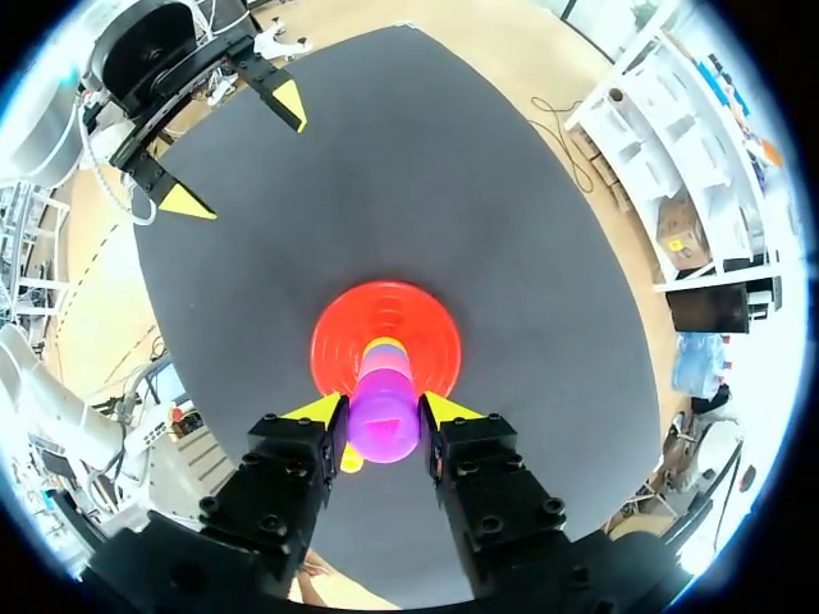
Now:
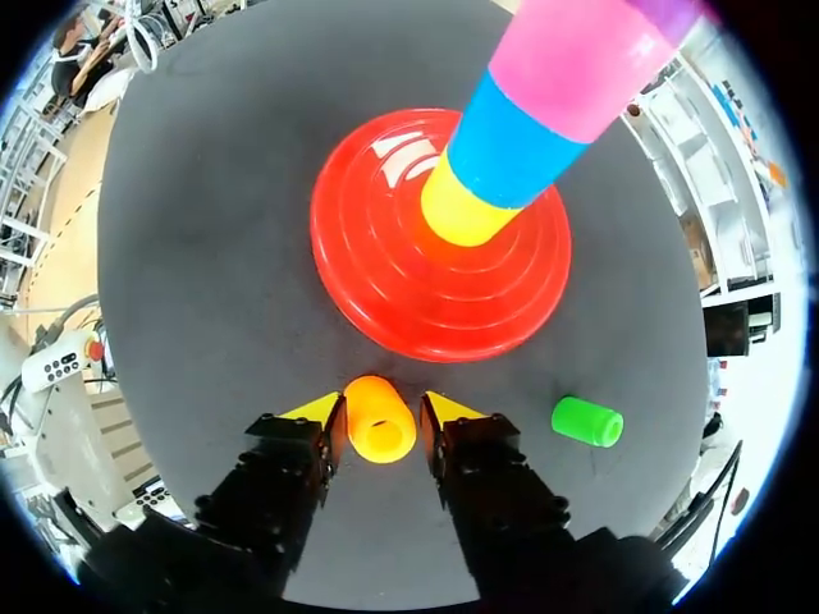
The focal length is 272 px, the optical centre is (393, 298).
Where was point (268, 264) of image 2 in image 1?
[298, 386]
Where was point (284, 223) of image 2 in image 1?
[301, 366]
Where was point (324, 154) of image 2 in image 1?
[311, 321]
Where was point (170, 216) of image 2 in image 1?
[231, 358]
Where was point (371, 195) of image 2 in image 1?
[339, 362]
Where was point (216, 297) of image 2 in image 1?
[275, 402]
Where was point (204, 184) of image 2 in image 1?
[245, 339]
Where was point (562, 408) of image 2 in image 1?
hidden
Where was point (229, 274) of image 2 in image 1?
[279, 391]
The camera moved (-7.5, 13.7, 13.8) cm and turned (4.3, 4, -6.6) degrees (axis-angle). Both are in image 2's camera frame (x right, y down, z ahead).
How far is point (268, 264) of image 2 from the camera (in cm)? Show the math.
In image 1: (298, 386)
Lens distortion: too large to triangulate
Depth by eye ~ 15.1 cm
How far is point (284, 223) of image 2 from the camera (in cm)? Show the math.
In image 1: (301, 366)
Lens distortion: too large to triangulate
Depth by eye ~ 15.5 cm
